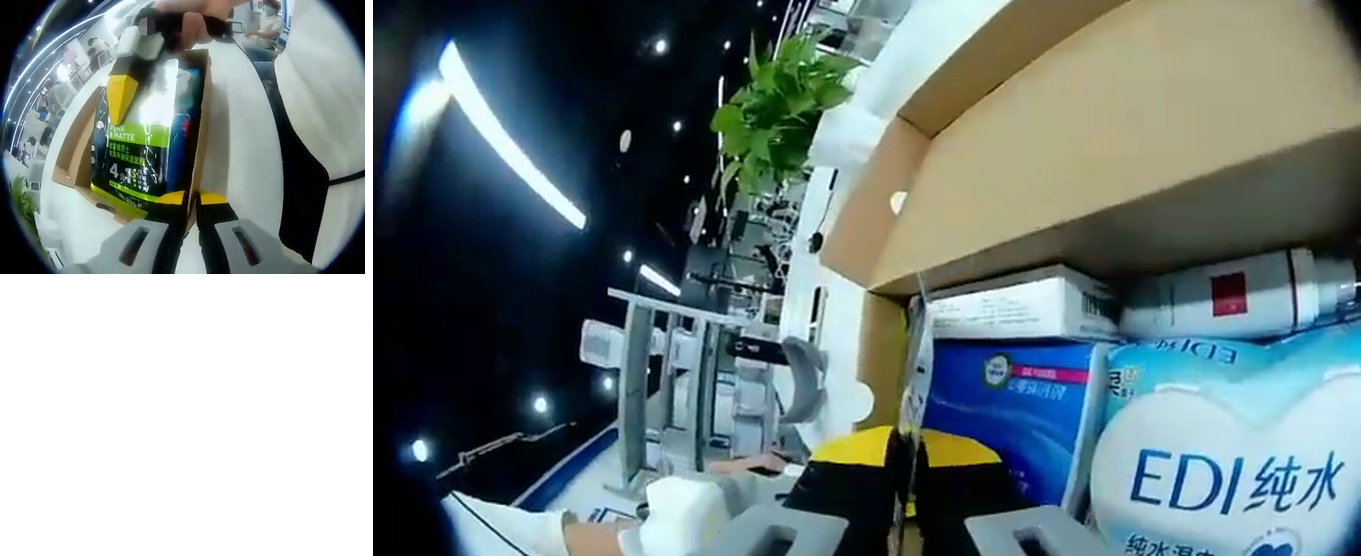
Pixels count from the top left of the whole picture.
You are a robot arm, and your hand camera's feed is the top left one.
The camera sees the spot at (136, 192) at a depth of 10 centimetres.
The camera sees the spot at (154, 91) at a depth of 10 centimetres.
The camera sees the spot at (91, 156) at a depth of 13 centimetres.
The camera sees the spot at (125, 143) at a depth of 10 centimetres.
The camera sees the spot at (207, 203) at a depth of 9 centimetres.
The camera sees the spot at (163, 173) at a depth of 10 centimetres.
